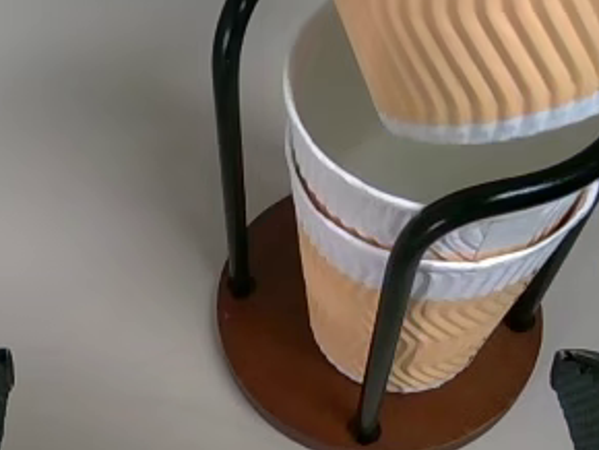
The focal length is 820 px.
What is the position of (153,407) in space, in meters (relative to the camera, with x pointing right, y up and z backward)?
(-0.047, -0.060, -0.259)

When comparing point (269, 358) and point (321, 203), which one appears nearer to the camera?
point (321, 203)

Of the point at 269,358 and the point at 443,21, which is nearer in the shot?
the point at 443,21

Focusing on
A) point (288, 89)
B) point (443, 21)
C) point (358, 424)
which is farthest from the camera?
point (358, 424)

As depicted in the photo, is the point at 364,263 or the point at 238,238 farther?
the point at 238,238

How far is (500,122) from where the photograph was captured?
0.471 ft

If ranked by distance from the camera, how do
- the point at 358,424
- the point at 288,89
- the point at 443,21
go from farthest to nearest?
the point at 358,424 > the point at 288,89 > the point at 443,21

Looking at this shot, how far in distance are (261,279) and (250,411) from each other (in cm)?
4.6

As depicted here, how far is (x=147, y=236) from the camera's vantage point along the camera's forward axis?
29.6cm

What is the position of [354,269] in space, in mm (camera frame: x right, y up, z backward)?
(12, -11, -194)

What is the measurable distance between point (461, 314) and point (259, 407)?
80 mm

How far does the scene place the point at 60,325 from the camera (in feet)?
0.901

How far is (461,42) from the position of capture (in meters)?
0.135

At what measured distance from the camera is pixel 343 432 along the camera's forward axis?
25.0cm

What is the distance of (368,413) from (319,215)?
2.80 inches

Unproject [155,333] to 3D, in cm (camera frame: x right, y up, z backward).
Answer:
(-4.9, -3.7, -27.5)

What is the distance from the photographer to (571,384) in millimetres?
107

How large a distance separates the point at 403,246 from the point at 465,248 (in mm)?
19

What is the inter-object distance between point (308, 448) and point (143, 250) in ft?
0.309

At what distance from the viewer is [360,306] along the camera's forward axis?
0.687 ft

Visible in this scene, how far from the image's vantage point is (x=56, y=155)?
316mm

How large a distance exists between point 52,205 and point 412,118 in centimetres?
19.0

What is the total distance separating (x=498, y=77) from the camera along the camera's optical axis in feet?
0.452
